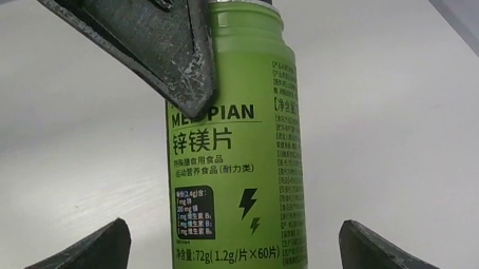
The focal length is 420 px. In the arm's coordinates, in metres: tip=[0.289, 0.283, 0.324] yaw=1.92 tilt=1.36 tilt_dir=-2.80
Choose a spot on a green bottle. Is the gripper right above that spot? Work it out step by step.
Green bottle: pixel (235, 160)
Spot straight below the gripper: (235, 231)
Offset right in the picture ≈ 0.000 m
Offset up in the picture ≈ 0.015 m
Picture right, in the arm's axes = (cos(yaw), sin(yaw)) = (cos(1.92), sin(1.92)) = (-0.342, 0.940)
Picture up, in the arm's axes = (-sin(yaw), cos(yaw)) = (-0.940, -0.342)
Move = offset right * picture right + offset up * picture up = 0.000 * (-0.342, 0.940) + 0.015 * (-0.940, -0.342) = (-0.014, -0.005) m
New position = tip + move = (0.289, 0.283) + (-0.014, -0.005) = (0.275, 0.278) m
Distance to move = sqrt((-0.014)^2 + (-0.005)^2) = 0.015 m
Lined up (within 0.02 m)? 0.015 < 0.02, so yes
